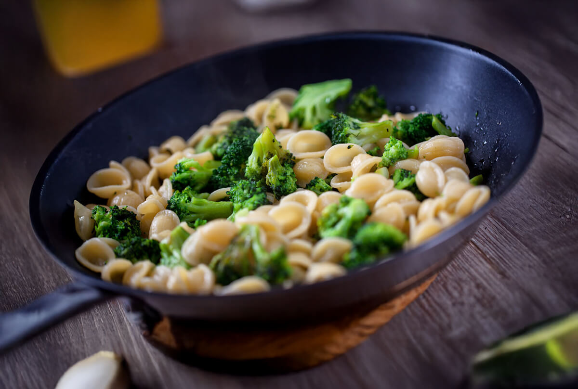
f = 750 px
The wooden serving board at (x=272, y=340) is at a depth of 13.7in.
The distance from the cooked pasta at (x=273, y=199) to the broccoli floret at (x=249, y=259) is 2.5in.
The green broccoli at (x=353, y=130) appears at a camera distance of 16.6in.
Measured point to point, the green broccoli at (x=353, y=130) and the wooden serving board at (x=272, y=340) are 5.3in apart.
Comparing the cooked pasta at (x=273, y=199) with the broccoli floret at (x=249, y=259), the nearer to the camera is the broccoli floret.
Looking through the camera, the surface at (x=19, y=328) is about 12.4in away.
